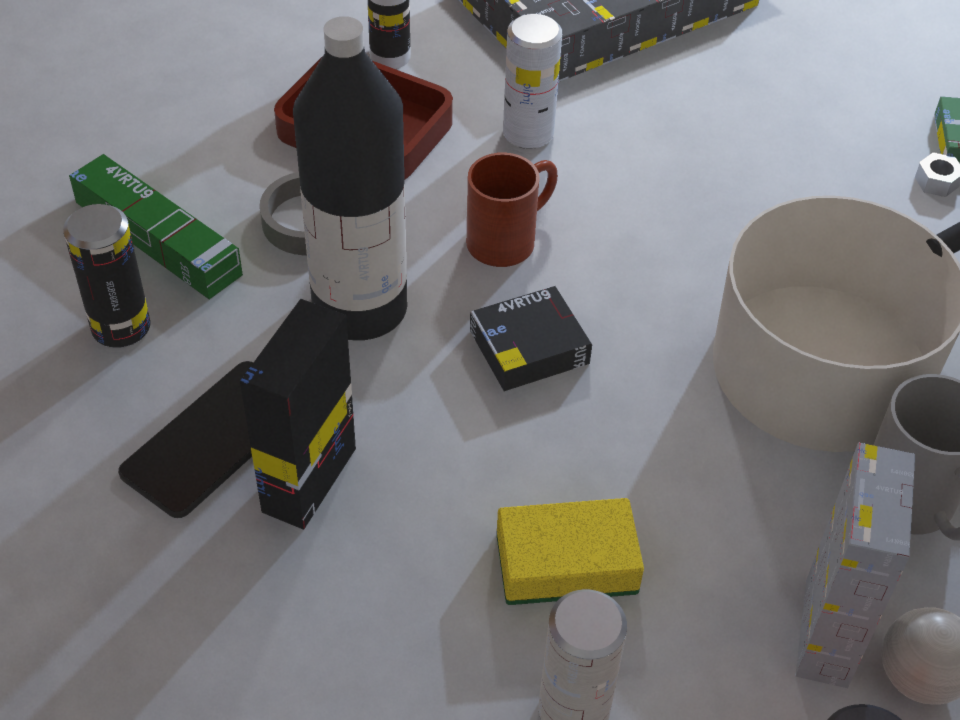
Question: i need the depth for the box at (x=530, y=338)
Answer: 126.2 cm

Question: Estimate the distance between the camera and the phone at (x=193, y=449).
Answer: 120.0 cm

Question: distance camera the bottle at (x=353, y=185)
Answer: 114.8 cm

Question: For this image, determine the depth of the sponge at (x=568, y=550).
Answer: 111.0 cm

